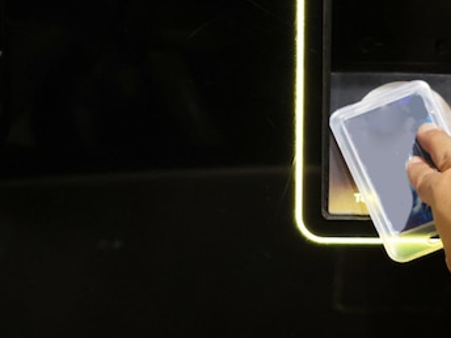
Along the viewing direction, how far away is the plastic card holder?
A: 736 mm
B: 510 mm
A

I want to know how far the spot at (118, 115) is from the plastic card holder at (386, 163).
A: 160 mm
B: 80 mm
A

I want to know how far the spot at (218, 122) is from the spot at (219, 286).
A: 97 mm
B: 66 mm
A

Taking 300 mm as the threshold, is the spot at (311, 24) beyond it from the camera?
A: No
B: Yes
B

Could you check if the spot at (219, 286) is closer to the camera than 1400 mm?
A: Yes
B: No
A

